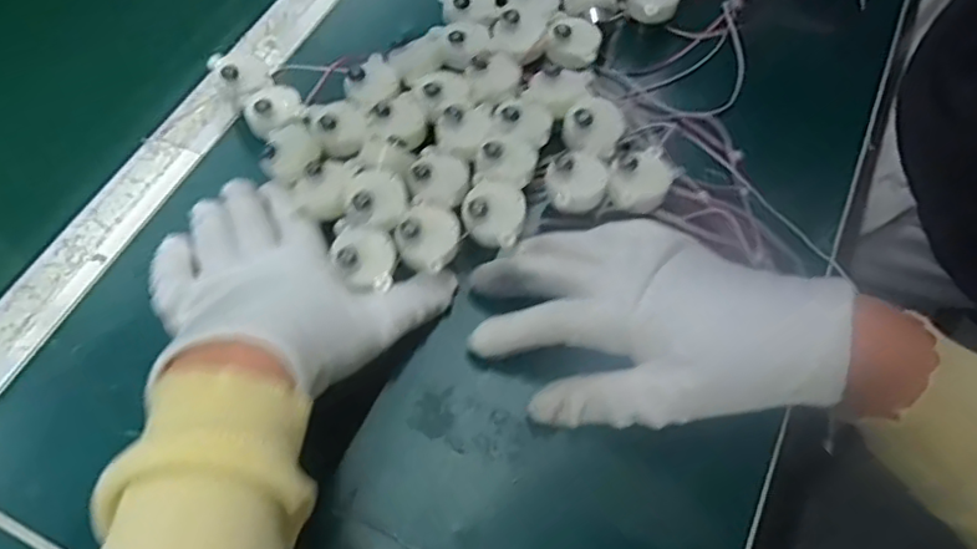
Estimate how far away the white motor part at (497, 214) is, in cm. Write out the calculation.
Opposite edges: (492, 180), (492, 248)
True span: about 3.5 cm
Apparent span = 248 - 180 = 68 px
Focal length: about 710 px
Distance from the camera = focal length * true span / apparent span = 710 * 3.5 / 68 = 36.5 cm
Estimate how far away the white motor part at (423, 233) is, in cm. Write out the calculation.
Opposite edges: (426, 203), (426, 273)
True span: about 3.5 cm
Apparent span = 273 - 203 = 70 px
Distance from the camera = focal length * true span / apparent span = 710 * 3.5 / 70 = 35.5 cm
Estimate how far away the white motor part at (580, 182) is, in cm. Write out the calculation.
Opposite edges: (543, 179), (609, 178)
True span: about 3.4 cm
Apparent span = sqrt((609 - 543)^2 + (179 - 178)^2) = 66 px
Distance from the camera = focal length * true span / apparent span = 710 * 3.4 / 66 = 36.6 cm
